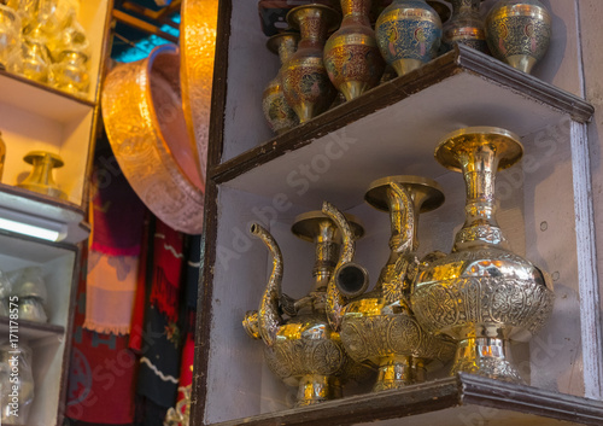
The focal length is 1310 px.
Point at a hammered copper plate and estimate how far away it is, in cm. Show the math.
Pixel: (154, 136)
Edges: (135, 62), (181, 231)
Size in pixels = √((181 - 135)² + (231 - 62)²) = 175 px
Actual size ≈ 35.2 cm
Depth = focal length × actual size / size in pixels = 1310 × 35.2 / 175 = 263.5 cm
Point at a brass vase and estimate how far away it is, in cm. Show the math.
Pixel: (481, 267)
Edges: (476, 127), (486, 375)
Size in pixels = √((486 - 476)² + (375 - 127)²) = 248 px
Actual size ≈ 24.8 cm
Depth = focal length × actual size / size in pixels = 1310 × 24.8 / 248 = 131.0 cm
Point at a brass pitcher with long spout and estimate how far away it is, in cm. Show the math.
Pixel: (388, 299)
Edges: (384, 389), (393, 176)
Size in pixels = √((393 - 384)² + (389 - 176)²) = 213 px
Actual size ≈ 23.1 cm
Depth = focal length × actual size / size in pixels = 1310 × 23.1 / 213 = 142.1 cm
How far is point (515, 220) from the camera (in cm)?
144.1
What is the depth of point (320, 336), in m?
1.52
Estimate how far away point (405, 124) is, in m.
1.46
